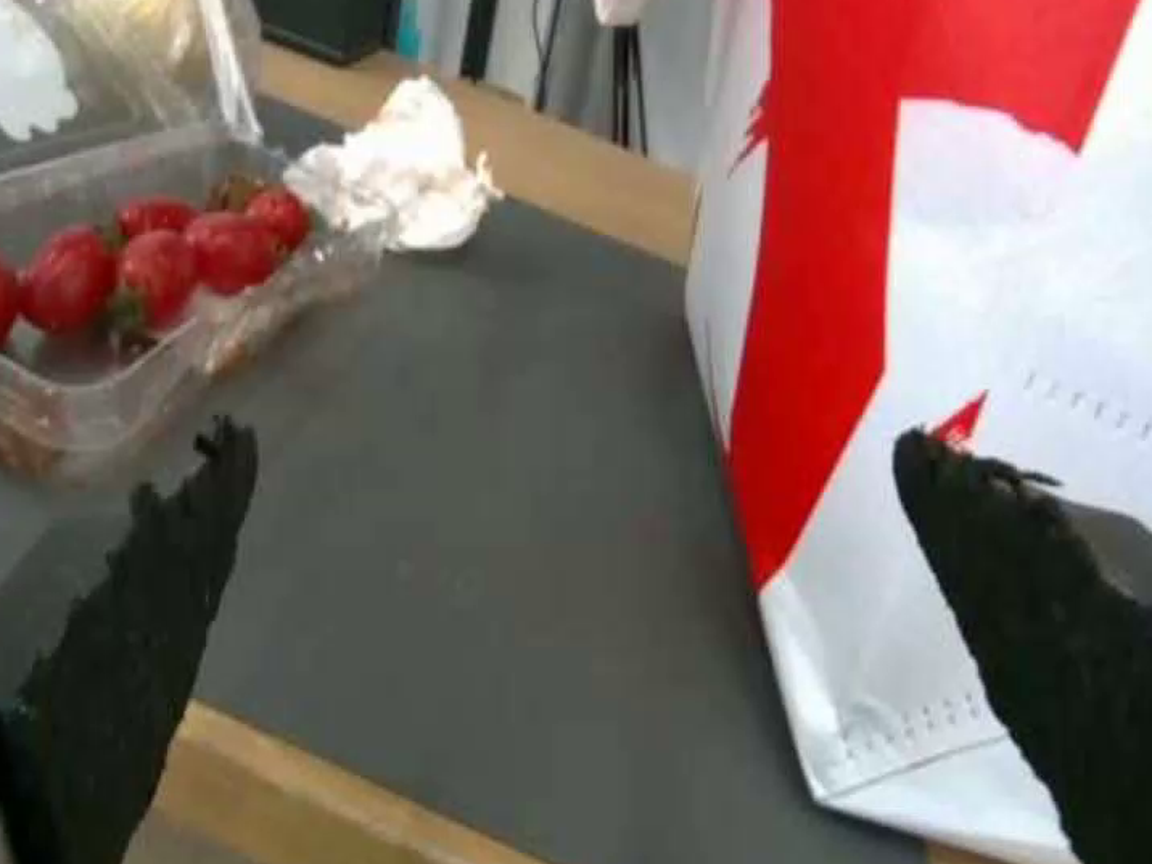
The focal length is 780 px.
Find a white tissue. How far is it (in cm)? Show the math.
Pixel: (404, 161)
Endpoints: (360, 131), (447, 249)
Size in the image = sqrt((447 - 360)^2 + (249 - 131)^2) = 147 px
True size ≈ 7.5 cm
Depth = focal length * true size / size in the image = 780 * 7.5 / 147 = 39.8 cm
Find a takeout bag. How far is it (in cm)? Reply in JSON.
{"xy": [995, 209], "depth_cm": 17.4}
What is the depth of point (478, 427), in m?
0.319
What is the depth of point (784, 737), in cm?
23.7
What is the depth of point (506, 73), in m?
1.876
